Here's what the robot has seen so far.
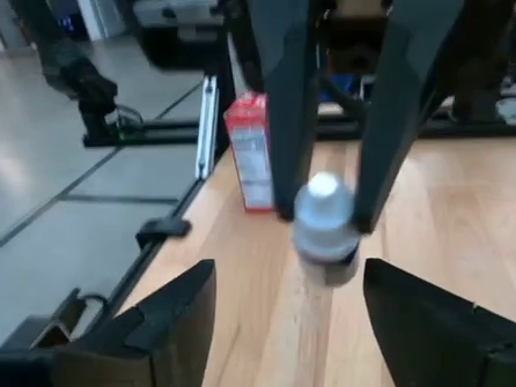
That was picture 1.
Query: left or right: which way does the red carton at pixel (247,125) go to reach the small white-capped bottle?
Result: Right.
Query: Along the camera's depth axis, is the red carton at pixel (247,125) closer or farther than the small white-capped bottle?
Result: Farther.
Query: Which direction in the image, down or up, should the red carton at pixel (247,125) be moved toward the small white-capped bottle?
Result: Down.
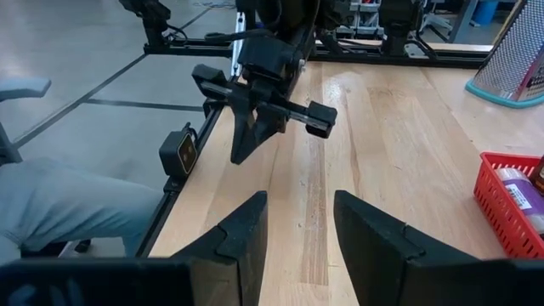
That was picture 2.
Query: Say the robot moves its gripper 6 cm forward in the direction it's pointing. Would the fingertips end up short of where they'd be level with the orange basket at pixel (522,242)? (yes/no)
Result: Yes.
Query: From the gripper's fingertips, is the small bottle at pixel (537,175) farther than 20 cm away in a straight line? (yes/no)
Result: Yes.
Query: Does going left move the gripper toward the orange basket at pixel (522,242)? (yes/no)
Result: No.
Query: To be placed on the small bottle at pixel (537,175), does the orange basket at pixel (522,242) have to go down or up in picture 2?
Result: Up.
